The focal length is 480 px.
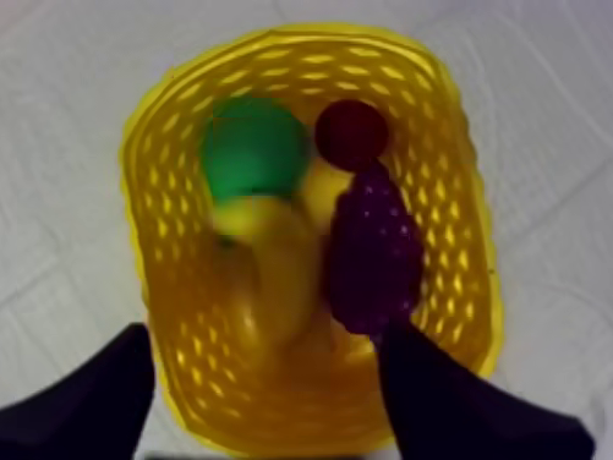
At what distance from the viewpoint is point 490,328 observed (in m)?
0.230

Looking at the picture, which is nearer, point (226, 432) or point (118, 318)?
point (226, 432)

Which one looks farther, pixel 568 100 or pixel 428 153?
pixel 568 100

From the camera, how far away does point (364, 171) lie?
12.25 inches

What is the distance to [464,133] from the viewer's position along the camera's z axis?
0.239 m

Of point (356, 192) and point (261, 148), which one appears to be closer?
point (261, 148)

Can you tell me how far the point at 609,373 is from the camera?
1.086 feet

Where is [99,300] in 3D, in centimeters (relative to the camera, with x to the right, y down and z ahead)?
(-15.3, 5.3, 32.9)

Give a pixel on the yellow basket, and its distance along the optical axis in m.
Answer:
(152, 220), 0.237 m

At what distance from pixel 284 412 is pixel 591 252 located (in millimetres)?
267

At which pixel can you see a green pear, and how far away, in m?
(252, 147), 0.273 m

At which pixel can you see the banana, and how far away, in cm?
(277, 263), 28.4 cm

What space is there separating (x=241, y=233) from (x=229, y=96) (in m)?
0.084

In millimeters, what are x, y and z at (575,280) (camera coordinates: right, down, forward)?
(213, 40, 333)

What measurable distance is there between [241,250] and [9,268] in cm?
20.6

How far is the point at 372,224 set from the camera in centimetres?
29.4

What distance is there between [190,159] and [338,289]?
0.120 meters

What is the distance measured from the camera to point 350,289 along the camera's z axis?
0.961 ft

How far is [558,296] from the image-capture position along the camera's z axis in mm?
332

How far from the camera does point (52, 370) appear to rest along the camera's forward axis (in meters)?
0.327

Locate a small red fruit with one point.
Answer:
(352, 129)
